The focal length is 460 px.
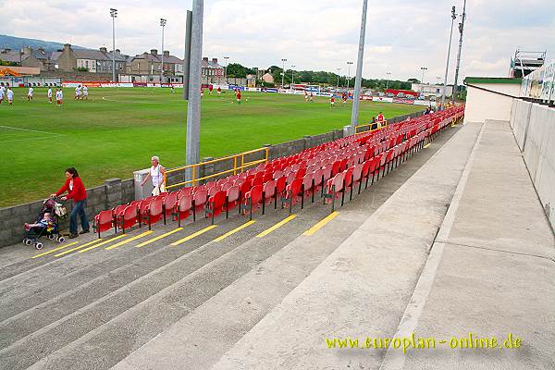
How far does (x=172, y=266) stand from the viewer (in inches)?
280

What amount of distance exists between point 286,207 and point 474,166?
22.2 feet

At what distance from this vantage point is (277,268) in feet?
21.1

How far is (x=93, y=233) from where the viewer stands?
34.5 feet

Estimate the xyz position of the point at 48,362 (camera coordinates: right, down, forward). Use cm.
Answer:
(-208, 161, 418)

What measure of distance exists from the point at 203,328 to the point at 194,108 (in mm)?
9047

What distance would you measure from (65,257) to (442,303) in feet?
21.1

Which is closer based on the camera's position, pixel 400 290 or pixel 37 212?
pixel 400 290

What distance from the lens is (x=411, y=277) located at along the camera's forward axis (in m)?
5.91

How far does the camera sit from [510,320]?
4699 mm

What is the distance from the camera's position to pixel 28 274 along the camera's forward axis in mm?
7410

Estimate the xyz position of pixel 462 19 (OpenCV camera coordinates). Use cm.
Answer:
(1927, -1716, 4788)

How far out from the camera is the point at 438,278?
18.8ft

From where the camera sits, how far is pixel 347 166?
44.3 feet

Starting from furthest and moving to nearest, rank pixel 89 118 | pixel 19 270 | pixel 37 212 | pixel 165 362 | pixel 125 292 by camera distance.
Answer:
pixel 89 118 → pixel 37 212 → pixel 19 270 → pixel 125 292 → pixel 165 362

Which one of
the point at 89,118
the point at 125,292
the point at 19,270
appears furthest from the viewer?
the point at 89,118

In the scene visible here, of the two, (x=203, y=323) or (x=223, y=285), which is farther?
(x=223, y=285)

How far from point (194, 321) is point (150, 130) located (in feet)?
75.9

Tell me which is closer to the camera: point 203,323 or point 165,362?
point 165,362

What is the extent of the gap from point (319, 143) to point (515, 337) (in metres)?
19.4

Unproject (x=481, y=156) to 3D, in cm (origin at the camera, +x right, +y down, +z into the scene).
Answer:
(720, -100, 1627)

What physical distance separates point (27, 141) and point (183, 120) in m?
12.7

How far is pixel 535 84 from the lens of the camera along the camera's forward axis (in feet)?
68.9
